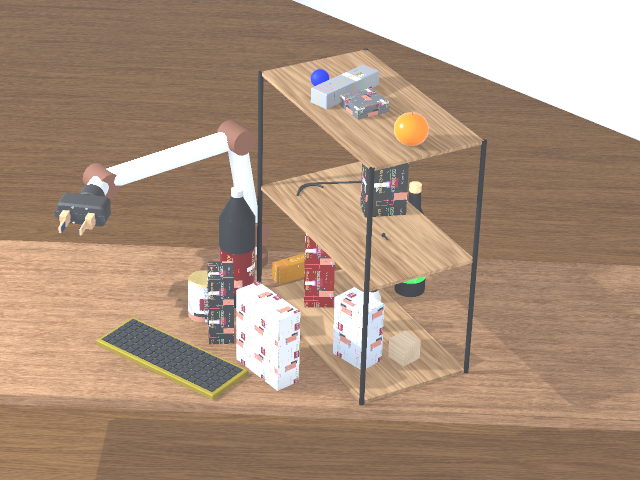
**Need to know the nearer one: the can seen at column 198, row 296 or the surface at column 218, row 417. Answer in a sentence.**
The can seen at column 198, row 296 is closer.

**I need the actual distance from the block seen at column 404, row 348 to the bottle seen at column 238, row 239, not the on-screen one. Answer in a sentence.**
The distance is about 0.49 metres.

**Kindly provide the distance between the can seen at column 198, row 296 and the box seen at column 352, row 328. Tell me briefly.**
Roughly 0.40 metres.

